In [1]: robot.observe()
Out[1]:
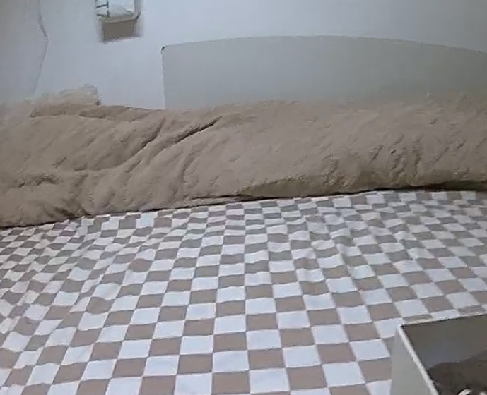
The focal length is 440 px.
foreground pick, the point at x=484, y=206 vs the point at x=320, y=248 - the point at x=320, y=248
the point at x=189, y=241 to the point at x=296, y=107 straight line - 52 cm
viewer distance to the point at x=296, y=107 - 113 cm
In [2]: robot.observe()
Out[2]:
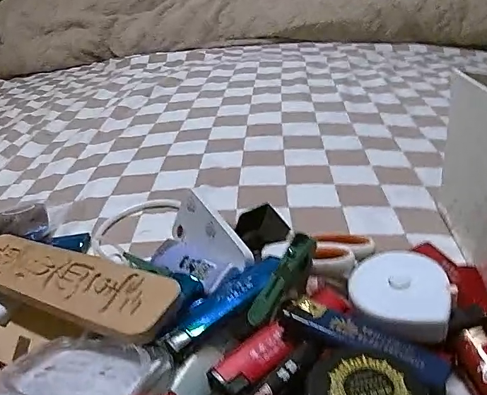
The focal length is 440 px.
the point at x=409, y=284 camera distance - 20 cm
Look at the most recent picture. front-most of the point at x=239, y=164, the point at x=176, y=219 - the point at x=176, y=219
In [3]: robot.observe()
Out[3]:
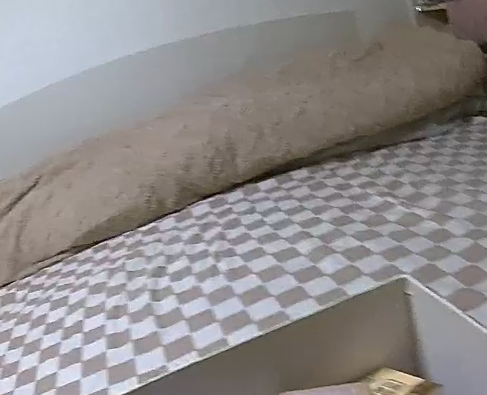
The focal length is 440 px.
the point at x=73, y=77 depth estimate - 116 cm
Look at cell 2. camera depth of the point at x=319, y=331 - 18 cm
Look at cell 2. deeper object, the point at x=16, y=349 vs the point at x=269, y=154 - the point at x=269, y=154
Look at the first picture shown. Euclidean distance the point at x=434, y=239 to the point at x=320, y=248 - 21 cm
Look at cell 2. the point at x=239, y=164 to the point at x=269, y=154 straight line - 3 cm
